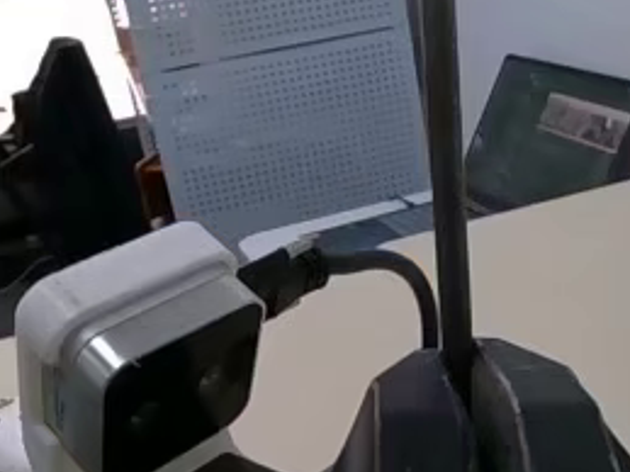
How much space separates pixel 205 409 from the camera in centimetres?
22.5

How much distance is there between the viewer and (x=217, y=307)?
8.28 inches

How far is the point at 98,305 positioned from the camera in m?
0.203

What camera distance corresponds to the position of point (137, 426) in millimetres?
208

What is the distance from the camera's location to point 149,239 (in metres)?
0.224

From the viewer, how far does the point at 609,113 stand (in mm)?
1204

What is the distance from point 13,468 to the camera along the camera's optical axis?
27.2cm

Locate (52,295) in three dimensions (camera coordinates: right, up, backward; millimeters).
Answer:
(-55, -13, -206)

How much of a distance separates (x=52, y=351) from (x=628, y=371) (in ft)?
1.607

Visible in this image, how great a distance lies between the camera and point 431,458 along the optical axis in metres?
0.073

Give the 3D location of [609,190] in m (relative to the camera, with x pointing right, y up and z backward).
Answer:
(0.291, 0.045, -0.937)

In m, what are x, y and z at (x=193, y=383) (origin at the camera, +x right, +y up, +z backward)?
(-0.027, -0.033, -0.214)

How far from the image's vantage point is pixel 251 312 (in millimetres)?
216
